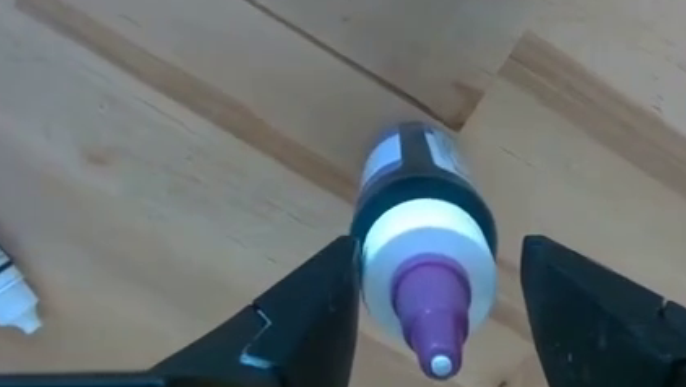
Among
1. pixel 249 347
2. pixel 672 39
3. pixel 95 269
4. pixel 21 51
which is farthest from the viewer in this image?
pixel 95 269

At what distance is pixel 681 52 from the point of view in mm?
171

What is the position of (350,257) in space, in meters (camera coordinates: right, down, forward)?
(0.002, 0.011, 0.095)

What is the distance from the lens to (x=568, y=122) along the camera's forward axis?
18.2cm

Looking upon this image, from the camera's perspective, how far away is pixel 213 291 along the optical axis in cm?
21.5

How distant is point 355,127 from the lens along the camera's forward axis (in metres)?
0.19

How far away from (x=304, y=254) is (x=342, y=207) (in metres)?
0.02

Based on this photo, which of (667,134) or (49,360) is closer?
(667,134)

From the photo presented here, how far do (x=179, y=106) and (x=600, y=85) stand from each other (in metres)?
0.15

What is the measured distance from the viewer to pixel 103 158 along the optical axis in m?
0.20

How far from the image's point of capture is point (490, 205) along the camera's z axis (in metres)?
0.19

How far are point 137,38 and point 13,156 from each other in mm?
66

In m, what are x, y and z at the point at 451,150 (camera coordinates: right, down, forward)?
(0.037, -0.015, 0.175)

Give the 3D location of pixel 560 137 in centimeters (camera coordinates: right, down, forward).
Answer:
(7.9, -2.0, 18.4)

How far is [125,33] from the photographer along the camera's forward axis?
190 millimetres

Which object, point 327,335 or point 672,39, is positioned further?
point 672,39

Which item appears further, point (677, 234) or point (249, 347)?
point (677, 234)

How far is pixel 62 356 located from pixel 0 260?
47mm

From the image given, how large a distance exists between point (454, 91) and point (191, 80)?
93 mm

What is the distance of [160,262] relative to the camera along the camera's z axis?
0.702 ft

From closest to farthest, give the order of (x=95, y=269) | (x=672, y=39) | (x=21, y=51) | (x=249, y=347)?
1. (x=249, y=347)
2. (x=672, y=39)
3. (x=21, y=51)
4. (x=95, y=269)

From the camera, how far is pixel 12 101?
0.20 metres

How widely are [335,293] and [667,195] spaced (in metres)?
0.16
